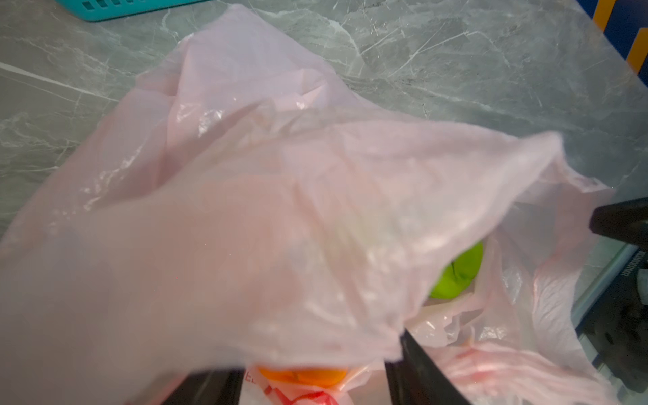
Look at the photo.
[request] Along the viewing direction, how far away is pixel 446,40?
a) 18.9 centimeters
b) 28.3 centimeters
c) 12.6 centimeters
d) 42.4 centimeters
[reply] b) 28.3 centimeters
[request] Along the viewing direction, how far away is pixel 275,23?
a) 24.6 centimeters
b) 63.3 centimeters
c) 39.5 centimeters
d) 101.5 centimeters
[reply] a) 24.6 centimeters
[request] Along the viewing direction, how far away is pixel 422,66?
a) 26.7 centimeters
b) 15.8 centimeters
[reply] a) 26.7 centimeters
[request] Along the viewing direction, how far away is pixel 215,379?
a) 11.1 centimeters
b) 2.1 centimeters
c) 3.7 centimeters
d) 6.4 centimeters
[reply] d) 6.4 centimeters
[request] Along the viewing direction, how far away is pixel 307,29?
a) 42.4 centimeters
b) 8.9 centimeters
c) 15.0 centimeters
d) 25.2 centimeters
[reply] d) 25.2 centimeters
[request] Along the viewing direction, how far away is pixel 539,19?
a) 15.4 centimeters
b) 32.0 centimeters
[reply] b) 32.0 centimeters
